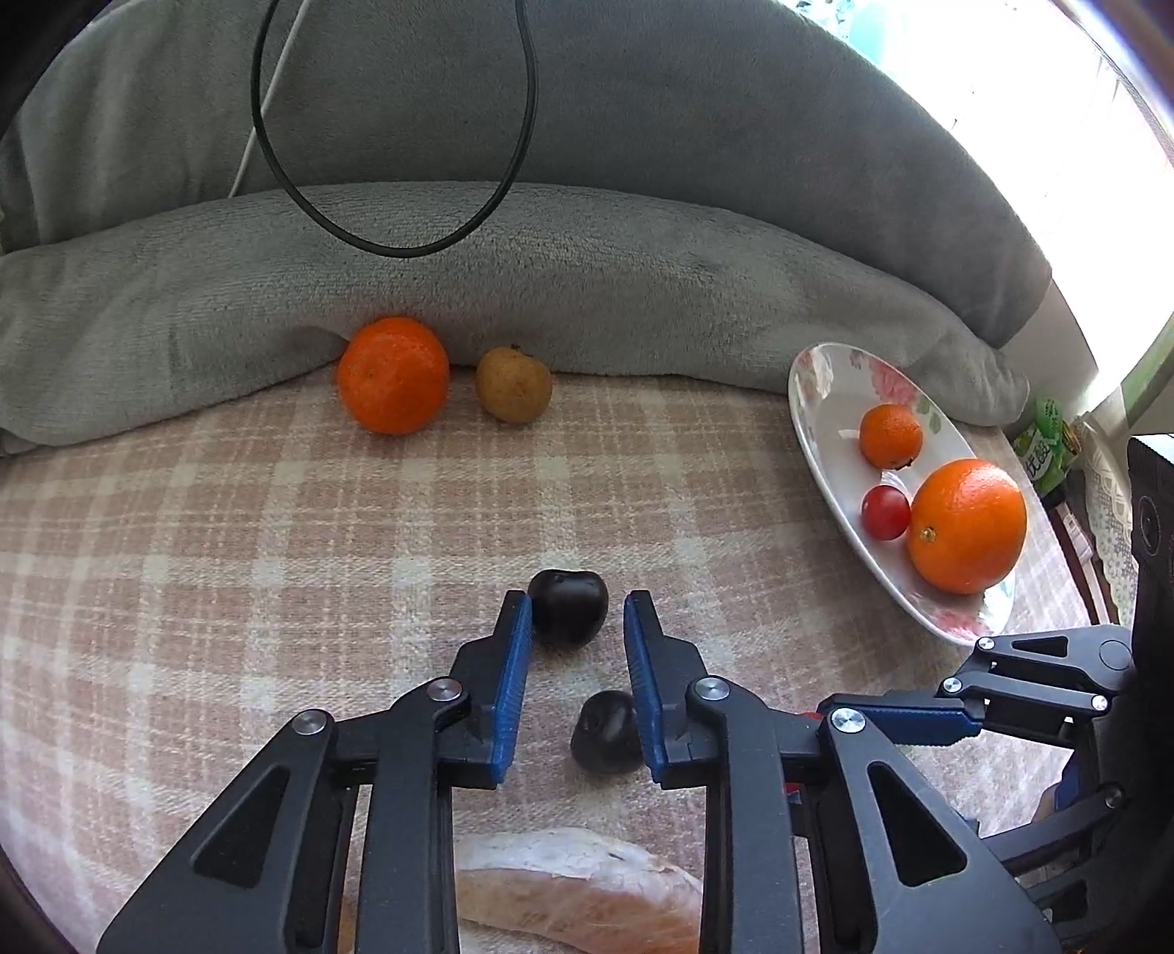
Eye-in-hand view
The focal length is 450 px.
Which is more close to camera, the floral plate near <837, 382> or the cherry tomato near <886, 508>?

cherry tomato

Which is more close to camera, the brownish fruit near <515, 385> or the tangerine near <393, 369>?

tangerine

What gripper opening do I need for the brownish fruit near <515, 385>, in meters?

0.029

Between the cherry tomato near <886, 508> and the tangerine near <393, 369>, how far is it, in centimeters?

20.7

